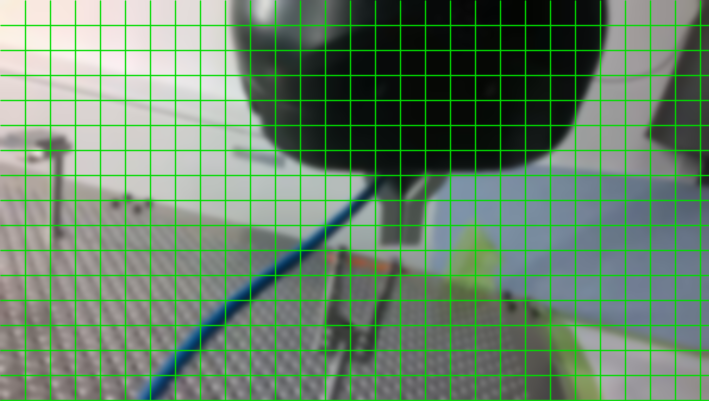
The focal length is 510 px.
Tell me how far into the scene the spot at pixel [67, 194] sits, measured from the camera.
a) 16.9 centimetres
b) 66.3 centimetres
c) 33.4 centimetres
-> b
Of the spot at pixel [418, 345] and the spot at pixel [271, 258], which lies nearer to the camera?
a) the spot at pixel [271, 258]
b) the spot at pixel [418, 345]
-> b
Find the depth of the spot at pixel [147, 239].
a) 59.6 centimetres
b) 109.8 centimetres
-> a
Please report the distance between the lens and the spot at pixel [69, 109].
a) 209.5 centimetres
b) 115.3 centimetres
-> b
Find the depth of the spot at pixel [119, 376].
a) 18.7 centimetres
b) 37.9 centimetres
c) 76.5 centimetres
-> b
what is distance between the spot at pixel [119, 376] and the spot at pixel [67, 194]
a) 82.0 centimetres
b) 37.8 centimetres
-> b
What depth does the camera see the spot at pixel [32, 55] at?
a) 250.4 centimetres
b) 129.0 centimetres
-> b
